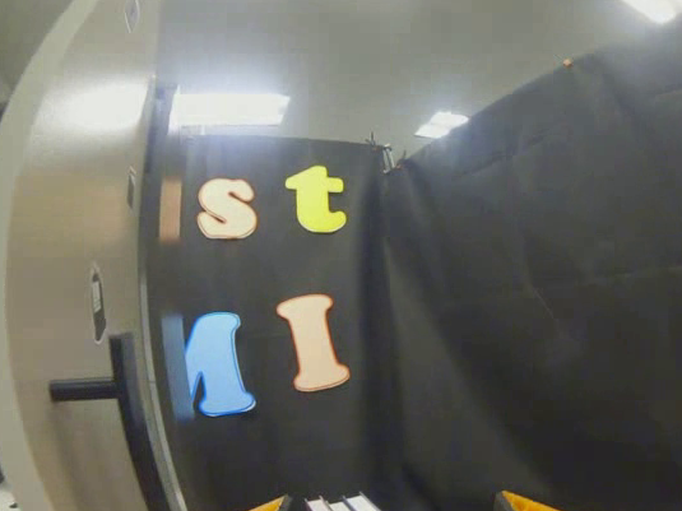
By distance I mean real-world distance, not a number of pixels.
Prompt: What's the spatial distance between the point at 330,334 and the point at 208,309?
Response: 0.365 meters.

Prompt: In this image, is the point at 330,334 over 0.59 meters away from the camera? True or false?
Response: True.

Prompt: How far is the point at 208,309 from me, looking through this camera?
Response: 1.135 meters.

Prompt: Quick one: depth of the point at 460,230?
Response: 1.038 meters.

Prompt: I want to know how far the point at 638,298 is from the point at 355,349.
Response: 0.817 meters.

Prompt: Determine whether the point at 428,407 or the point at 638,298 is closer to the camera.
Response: The point at 638,298.

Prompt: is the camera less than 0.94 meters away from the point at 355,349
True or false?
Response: False.

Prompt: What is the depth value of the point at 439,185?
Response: 1.137 meters.

